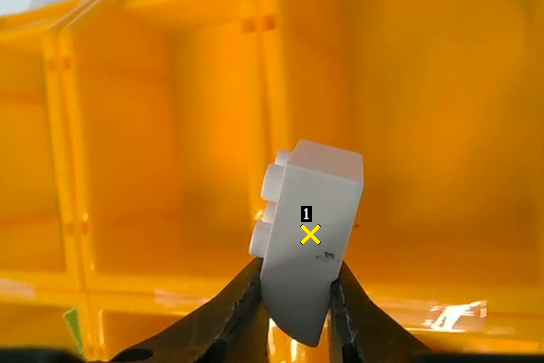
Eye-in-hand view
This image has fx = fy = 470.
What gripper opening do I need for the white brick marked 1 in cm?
2.6
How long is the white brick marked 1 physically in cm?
5.3
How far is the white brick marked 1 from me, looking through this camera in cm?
12.7
